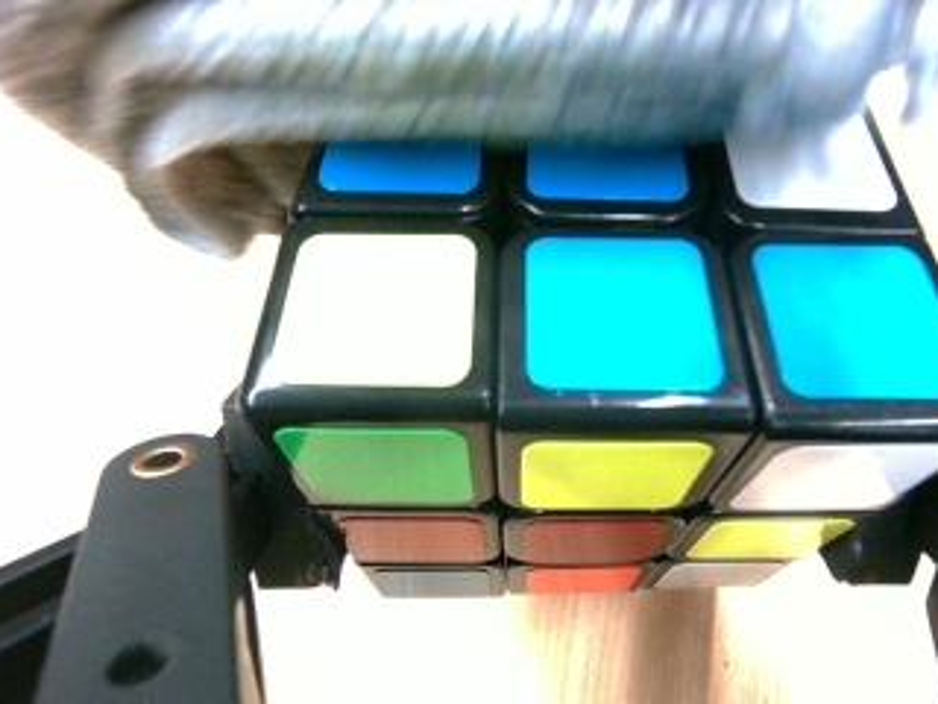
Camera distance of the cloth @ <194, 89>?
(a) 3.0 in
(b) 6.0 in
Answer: (a) 3.0 in
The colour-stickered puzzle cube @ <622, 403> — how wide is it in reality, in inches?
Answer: 0.9 in.
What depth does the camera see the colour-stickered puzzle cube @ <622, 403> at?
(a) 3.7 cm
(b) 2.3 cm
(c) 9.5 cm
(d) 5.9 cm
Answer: (d) 5.9 cm
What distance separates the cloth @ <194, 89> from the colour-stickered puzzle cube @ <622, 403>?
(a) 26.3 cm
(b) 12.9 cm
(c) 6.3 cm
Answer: (c) 6.3 cm
